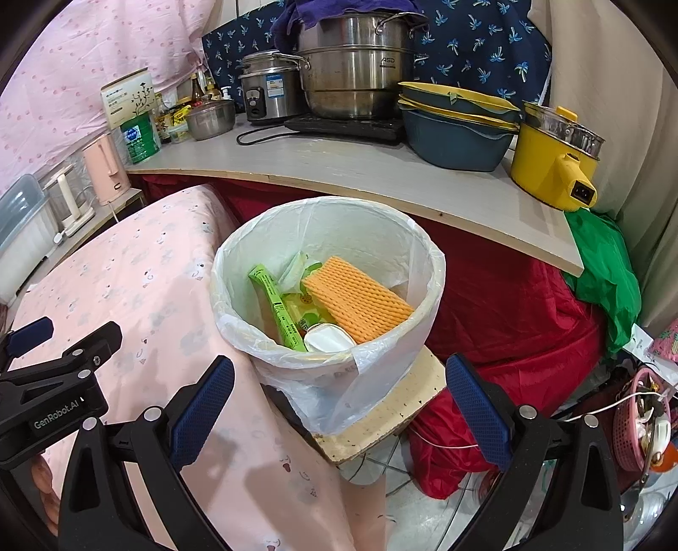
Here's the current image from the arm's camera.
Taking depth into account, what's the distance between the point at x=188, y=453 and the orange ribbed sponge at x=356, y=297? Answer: Approximately 24 centimeters.
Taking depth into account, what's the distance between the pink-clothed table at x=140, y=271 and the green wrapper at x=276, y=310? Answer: Approximately 22 centimeters.
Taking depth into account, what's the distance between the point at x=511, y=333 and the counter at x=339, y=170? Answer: Approximately 46 centimeters.
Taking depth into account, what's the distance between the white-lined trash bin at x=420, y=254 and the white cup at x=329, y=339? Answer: Approximately 14 centimeters.
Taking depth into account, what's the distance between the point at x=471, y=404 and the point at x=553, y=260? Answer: Approximately 28 centimeters.
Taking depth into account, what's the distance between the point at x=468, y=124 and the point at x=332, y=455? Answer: Approximately 55 centimeters.
